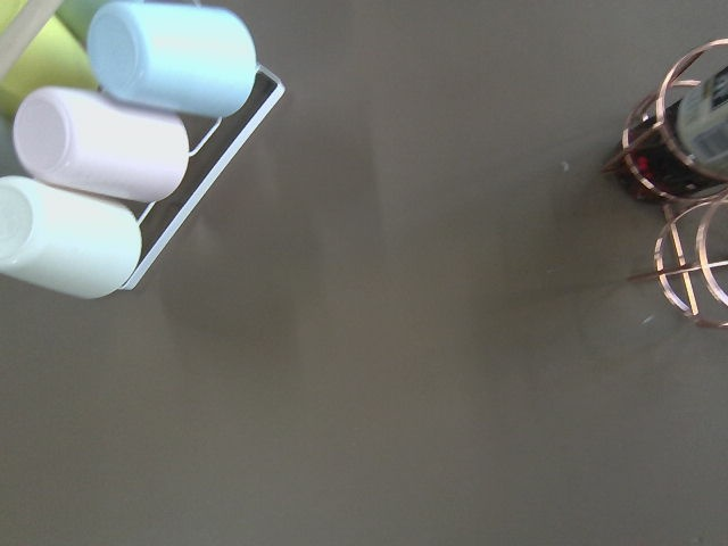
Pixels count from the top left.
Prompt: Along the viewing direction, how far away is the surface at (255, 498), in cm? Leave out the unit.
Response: 43.6

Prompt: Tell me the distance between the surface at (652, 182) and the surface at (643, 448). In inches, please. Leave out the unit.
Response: 8.0

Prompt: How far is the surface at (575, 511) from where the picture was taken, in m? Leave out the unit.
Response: 0.407

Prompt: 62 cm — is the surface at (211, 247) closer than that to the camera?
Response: Yep.

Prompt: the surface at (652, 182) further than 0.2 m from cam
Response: Yep.

